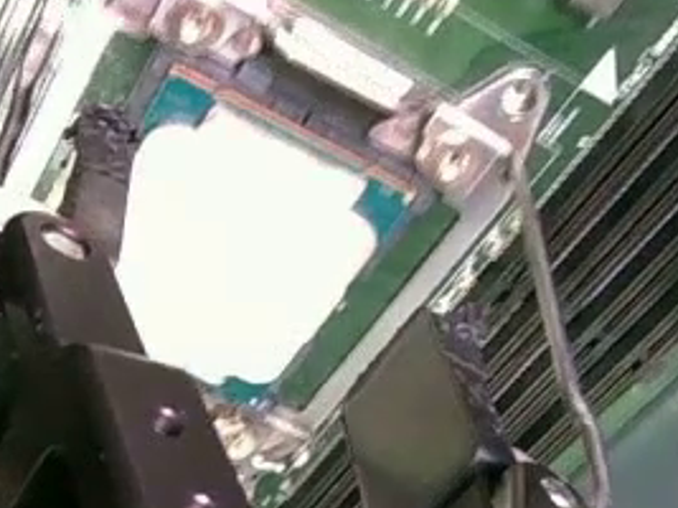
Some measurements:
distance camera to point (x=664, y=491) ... 19 cm
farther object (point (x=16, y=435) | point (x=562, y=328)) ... Point (x=562, y=328)
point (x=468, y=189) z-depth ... 17 cm
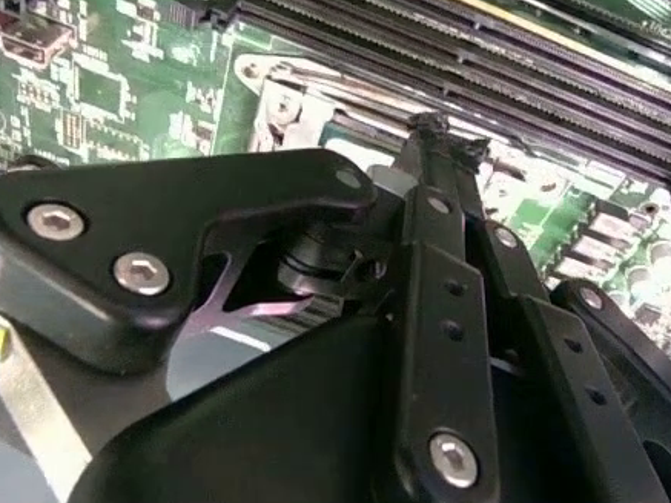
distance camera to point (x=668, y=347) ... 21 cm
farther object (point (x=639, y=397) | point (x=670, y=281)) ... Point (x=670, y=281)
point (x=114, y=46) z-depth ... 18 cm
